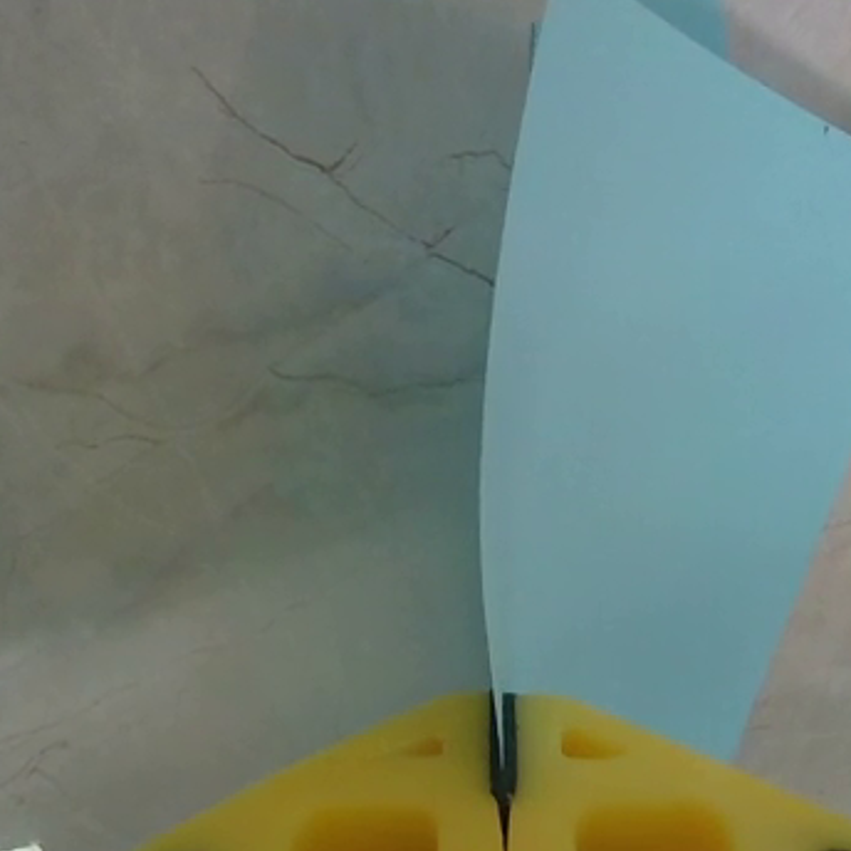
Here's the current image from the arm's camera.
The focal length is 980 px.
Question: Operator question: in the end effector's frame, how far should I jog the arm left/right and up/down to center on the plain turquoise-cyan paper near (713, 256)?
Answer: Right: 0.028 meters and up: 0.031 meters

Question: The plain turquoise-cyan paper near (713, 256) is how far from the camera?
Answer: 0.128 meters

